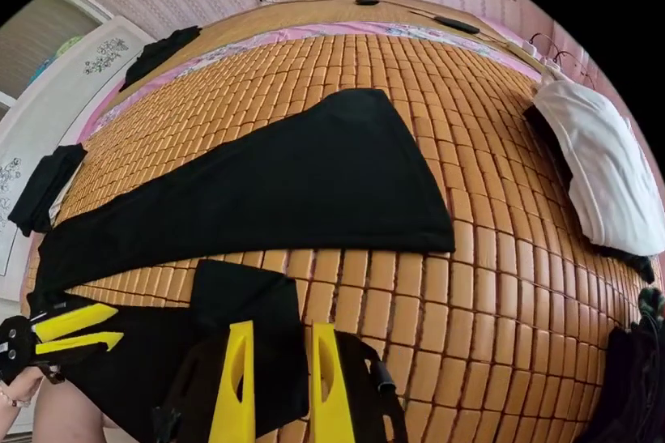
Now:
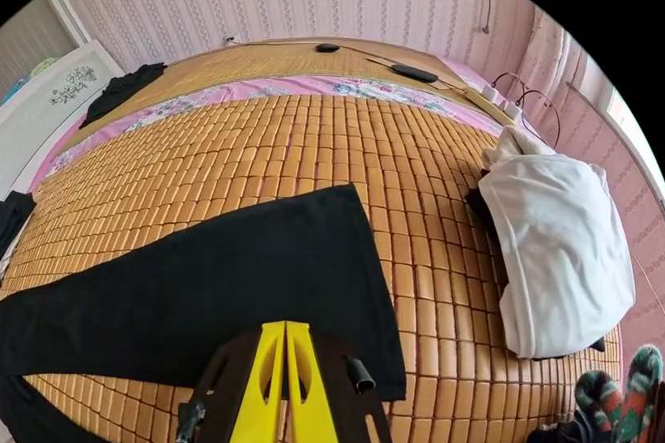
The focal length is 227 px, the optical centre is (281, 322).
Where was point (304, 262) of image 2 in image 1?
[395, 137]
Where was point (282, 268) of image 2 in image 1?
[375, 140]
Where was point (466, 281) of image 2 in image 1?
[538, 177]
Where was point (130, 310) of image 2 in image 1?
[211, 189]
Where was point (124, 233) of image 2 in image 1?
[197, 139]
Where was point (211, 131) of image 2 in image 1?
[275, 60]
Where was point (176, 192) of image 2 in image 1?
[250, 102]
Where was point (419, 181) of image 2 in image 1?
[481, 98]
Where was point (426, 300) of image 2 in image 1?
[508, 181]
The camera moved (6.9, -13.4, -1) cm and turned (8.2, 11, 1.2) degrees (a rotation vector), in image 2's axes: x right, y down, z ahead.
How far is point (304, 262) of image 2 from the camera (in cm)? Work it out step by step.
In image 1: (395, 137)
Lens distortion: too large to triangulate
Depth by eye ≈ 28.6 cm
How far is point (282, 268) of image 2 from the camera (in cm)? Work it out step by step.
In image 1: (375, 140)
Lens distortion: too large to triangulate
Depth by eye ≈ 28.8 cm
